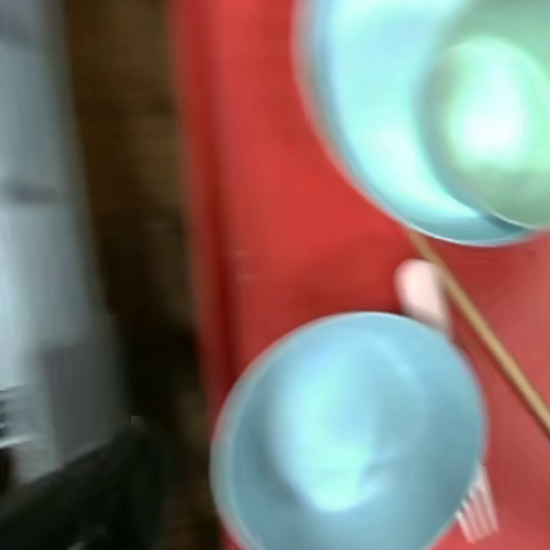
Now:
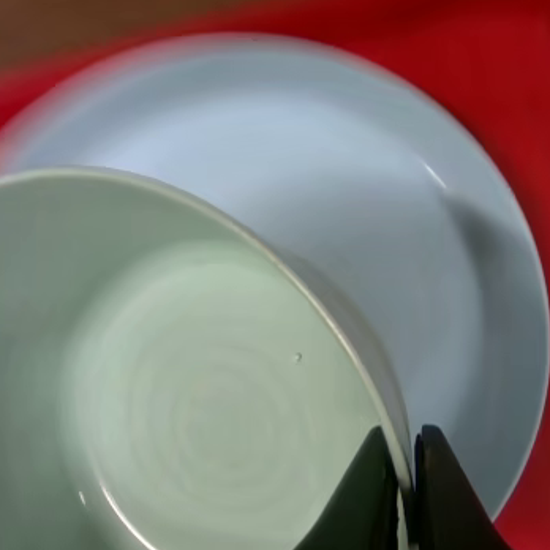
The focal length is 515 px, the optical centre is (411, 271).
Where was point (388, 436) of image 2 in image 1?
on the gripper
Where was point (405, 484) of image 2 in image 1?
on the gripper
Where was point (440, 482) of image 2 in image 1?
on the gripper
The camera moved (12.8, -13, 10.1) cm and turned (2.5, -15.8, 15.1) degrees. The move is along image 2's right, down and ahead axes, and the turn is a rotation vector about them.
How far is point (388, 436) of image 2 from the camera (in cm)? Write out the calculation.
Same point in image 1: it moves with the camera, so can't triangulate
Depth by eye ≈ 8.6 cm
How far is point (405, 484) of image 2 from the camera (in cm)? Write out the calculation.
Same point in image 1: it moves with the camera, so can't triangulate
Depth by eye ≈ 7.7 cm
